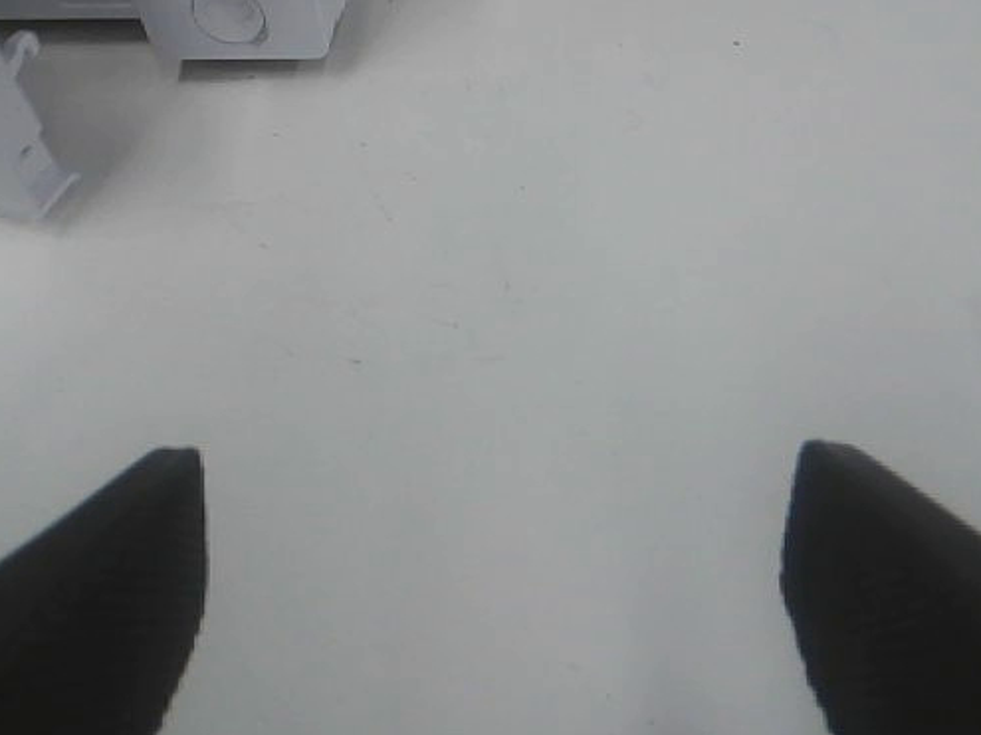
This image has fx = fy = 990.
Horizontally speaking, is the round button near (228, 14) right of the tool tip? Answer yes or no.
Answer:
no
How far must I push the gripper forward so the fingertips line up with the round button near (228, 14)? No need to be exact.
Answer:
approx. 41 cm
